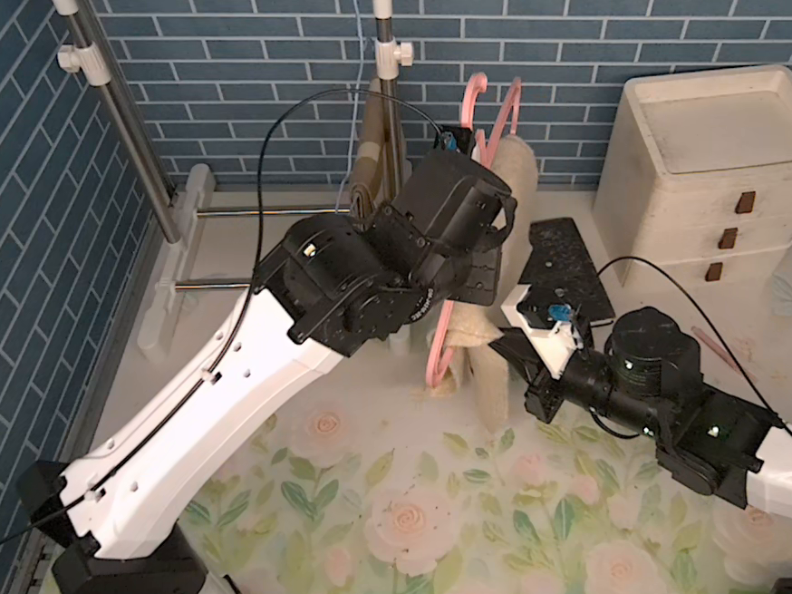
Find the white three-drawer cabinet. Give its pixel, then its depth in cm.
(708, 179), 90.9 cm
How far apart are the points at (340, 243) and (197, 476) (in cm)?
17.0
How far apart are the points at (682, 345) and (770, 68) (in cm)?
67.1
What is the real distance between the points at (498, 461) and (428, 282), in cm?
52.2
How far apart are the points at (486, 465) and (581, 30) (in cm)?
65.3
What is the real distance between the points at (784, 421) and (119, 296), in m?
1.023
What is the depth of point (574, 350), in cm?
66.0
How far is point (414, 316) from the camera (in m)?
0.477
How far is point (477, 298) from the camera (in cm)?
57.1
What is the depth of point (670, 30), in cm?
102.3
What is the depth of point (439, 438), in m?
0.928
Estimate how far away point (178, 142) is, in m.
1.176
